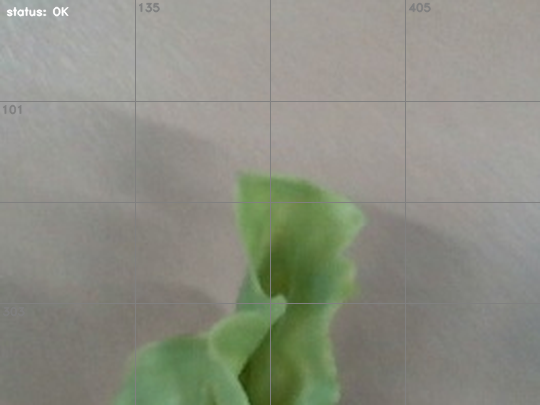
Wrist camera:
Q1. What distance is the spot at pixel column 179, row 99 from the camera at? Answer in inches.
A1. 7.6 inches.

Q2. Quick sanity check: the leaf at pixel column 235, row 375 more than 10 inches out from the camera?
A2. No.

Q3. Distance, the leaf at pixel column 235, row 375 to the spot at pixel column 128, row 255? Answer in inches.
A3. 2.4 inches.

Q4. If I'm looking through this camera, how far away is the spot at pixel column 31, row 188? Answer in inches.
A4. 7.6 inches.

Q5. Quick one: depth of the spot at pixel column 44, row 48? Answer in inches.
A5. 7.5 inches.

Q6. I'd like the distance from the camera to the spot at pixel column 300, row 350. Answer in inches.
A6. 5.8 inches.

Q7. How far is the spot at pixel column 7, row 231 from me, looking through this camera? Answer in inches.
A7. 7.7 inches.

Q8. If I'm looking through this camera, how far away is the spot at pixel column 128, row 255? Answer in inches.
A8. 7.7 inches.

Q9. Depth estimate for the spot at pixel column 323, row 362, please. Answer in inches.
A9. 5.7 inches.

